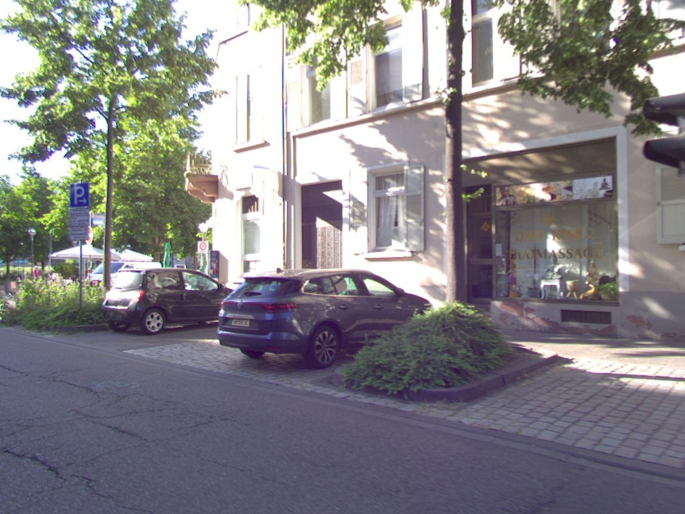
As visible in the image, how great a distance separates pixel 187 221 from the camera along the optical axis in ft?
118

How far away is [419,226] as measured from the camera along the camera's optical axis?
1377cm

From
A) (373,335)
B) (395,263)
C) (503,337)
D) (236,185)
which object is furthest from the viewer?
(236,185)

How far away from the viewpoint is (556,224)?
1220cm

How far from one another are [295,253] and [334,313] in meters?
8.88

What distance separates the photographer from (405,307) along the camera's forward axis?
31.4 feet

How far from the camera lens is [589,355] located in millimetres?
9415

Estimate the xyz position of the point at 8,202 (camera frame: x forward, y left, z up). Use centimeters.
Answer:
(4311, 2739, 438)

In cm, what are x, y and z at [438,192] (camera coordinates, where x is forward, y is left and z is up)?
(1348, -243, 158)

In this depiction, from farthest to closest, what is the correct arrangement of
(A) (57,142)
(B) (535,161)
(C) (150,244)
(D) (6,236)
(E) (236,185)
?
(D) (6,236), (C) (150,244), (E) (236,185), (A) (57,142), (B) (535,161)

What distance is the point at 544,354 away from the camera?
9.47m

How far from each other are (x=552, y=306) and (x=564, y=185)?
9.14 feet

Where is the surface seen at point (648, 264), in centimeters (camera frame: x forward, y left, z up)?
(1046, -599, -15)

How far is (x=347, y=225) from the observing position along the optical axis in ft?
50.3

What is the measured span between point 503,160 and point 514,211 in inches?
47.3

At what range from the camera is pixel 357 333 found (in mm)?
8617

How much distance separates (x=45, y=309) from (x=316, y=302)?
1161 centimetres

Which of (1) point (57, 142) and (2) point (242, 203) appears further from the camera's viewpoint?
(2) point (242, 203)

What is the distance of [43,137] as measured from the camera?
14.6 meters

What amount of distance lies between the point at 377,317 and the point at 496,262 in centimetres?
817

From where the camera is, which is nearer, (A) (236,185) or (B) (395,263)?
(B) (395,263)

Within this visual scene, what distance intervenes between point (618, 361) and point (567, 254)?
390 cm

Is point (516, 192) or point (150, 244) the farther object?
point (150, 244)
